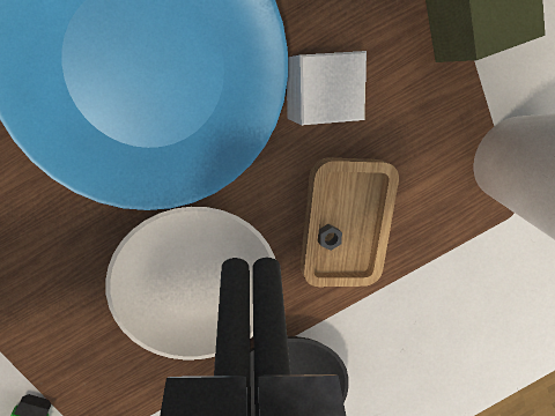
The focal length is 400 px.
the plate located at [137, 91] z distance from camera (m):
0.250
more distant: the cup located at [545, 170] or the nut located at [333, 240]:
nut
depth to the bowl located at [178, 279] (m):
0.295
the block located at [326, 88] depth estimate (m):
0.239
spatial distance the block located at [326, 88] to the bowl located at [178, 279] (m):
0.169
